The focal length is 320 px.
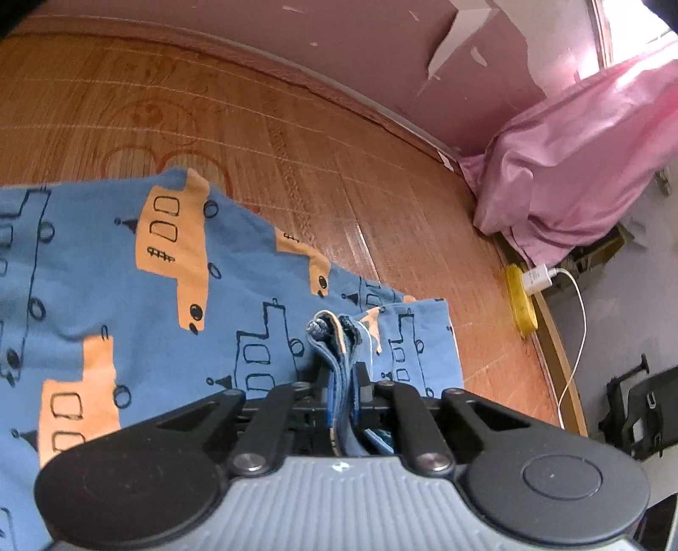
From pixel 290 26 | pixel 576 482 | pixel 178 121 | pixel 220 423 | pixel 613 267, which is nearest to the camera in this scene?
pixel 576 482

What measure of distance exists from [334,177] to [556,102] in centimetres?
60.5

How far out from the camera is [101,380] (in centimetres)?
10.7

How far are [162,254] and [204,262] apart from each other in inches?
0.96

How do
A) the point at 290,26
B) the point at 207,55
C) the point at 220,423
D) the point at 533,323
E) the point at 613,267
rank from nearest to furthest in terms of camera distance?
the point at 220,423, the point at 207,55, the point at 290,26, the point at 533,323, the point at 613,267

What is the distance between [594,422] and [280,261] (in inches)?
76.05

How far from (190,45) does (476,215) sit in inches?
21.36

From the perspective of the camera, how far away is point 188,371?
135 mm

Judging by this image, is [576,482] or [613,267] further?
[613,267]

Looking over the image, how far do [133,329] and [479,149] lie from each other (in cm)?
85.8

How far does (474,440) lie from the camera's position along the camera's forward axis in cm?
6.8

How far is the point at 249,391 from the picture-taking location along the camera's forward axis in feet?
0.501

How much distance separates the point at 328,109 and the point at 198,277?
0.314m

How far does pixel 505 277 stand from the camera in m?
0.590

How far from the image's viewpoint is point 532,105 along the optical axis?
1.912ft

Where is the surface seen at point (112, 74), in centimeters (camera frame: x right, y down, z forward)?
(-18.8, -18.3, 16.2)

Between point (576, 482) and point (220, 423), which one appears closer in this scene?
point (576, 482)

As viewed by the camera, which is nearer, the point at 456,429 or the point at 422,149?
the point at 456,429

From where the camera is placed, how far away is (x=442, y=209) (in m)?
0.477

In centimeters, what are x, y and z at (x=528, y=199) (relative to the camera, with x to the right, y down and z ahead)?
(38.7, -19.9, 55.7)

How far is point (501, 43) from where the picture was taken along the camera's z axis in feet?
1.308

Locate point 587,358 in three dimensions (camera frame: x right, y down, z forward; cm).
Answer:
(140.9, 35.8, 139.7)

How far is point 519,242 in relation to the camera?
650mm
